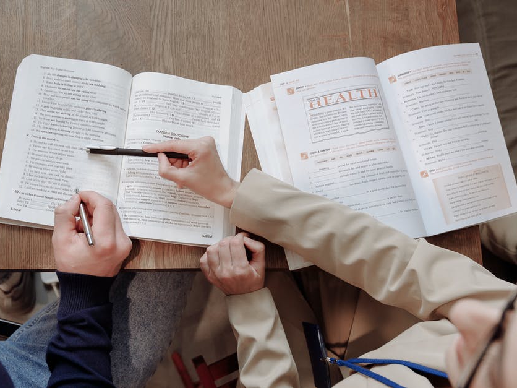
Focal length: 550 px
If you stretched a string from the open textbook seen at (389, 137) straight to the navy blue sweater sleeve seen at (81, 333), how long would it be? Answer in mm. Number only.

490

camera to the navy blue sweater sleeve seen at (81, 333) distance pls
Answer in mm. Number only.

693

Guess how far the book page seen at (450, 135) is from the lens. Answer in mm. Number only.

765

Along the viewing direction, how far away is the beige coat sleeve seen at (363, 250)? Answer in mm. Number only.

708

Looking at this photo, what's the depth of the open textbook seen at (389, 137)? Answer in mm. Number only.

761

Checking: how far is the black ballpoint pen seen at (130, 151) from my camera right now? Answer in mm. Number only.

733

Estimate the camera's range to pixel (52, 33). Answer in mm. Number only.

774

